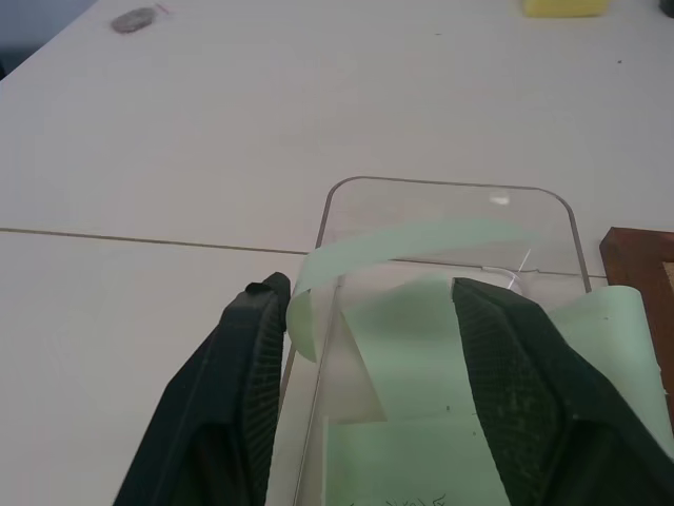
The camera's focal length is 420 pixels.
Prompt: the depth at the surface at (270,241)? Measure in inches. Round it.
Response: about 10 in

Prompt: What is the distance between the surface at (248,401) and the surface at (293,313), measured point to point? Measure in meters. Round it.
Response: about 0.09 m

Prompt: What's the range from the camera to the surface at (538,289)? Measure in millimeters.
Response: about 213 mm

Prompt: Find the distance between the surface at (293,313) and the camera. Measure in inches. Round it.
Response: about 6 in

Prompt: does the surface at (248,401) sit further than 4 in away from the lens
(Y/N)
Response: N

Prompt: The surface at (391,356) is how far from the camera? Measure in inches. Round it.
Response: about 7 in

